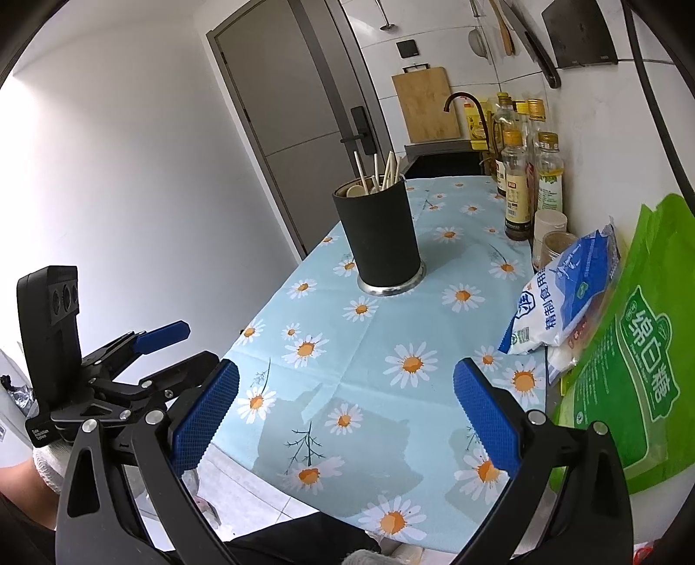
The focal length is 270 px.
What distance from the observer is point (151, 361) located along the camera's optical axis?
3.760ft

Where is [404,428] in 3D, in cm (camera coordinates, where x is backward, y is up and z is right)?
(-24.4, -14.4, 6.2)

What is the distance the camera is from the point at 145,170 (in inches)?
40.59

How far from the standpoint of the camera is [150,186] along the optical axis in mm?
1080

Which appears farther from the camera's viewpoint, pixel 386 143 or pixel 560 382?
pixel 386 143

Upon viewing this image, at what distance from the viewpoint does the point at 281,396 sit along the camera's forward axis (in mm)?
323

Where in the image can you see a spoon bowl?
(355, 190)

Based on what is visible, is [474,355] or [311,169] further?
[311,169]

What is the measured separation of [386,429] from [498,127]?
0.664 m

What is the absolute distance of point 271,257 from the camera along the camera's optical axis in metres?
1.923

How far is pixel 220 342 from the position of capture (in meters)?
1.584

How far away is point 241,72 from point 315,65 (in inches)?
21.53

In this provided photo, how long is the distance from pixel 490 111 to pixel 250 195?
1574 mm

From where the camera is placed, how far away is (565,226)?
26.6 cm

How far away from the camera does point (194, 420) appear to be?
67 millimetres

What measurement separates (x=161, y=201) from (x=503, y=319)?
157.1 cm

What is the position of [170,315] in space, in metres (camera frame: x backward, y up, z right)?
(-1.277, -0.154, -0.988)

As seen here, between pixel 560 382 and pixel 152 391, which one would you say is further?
pixel 560 382
